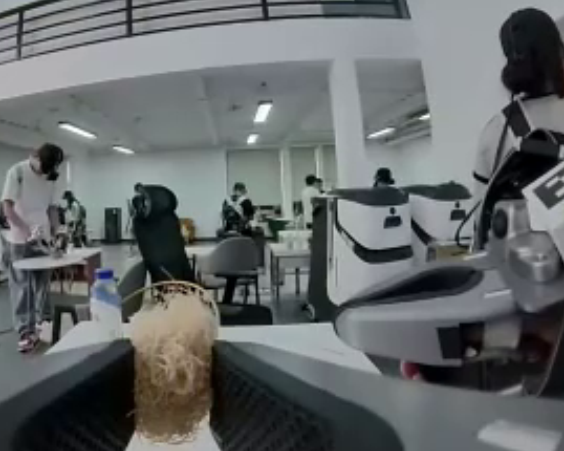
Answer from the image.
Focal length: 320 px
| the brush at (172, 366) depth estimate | 10 cm |
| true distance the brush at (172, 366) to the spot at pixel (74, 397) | 4 cm |
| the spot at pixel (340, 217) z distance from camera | 229 cm |
